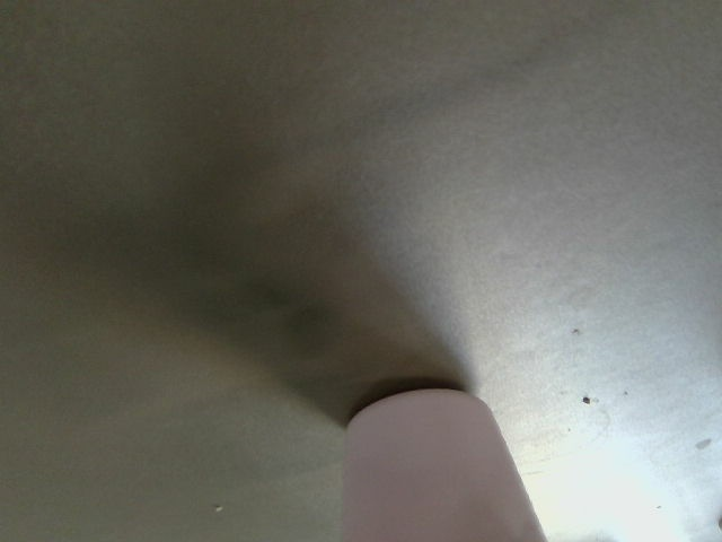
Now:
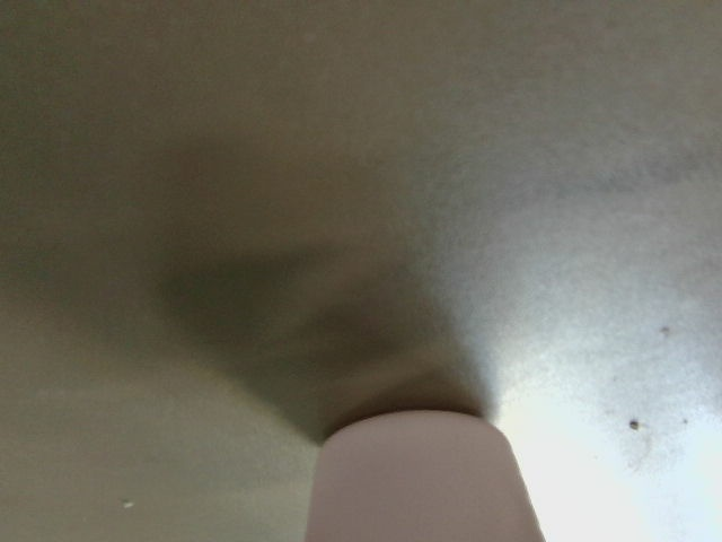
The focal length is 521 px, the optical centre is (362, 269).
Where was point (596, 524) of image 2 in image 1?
[596, 491]
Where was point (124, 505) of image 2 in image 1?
[216, 509]
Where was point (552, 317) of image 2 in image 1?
[495, 332]
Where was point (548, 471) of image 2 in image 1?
[536, 445]
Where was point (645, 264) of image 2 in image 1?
[544, 293]
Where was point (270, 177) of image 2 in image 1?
[307, 278]
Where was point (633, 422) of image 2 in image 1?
[585, 398]
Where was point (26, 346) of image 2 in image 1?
[161, 392]
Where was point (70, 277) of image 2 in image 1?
[193, 346]
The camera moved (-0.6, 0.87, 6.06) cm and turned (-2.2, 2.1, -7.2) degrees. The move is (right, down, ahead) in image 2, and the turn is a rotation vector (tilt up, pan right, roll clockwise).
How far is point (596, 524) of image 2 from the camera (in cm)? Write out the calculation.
Match in image 1: (596, 491)
Lens distortion: small
Corrected for the turn = (596, 491) rotated by (2.2, -2.1, 7.2) degrees = (543, 490)
Parallax in x = 543 - 596 = -53 px
Pixels from centre = 543 - 362 = 181 px
Depth = (focal length * move right - pixels from centre * move ahead) / parallax = (521 * (-0.6) - 181 * 6.06) / (-53) = (-312.6 - 1096.86) / (-53) = -1409.46 / (-53) = 26.6 cm
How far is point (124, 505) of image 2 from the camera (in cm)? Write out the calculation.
Match in image 1: (216, 509)
Lens distortion: small
Corrected for the turn = (216, 509) rotated by (2.2, -2.1, 7.2) degrees = (170, 467)
Parallax in x = 170 - 124 = 46 px
Pixels from centre = 170 - 362 = -192 px
Depth = (focal length * move right - pixels from centre * move ahead) / parallax = (521 * (-0.6) - (-192) * 6.06) / 46 = (-312.6 - (-1163.52)) / 46 = 850.92 / 46 = 18.5 cm
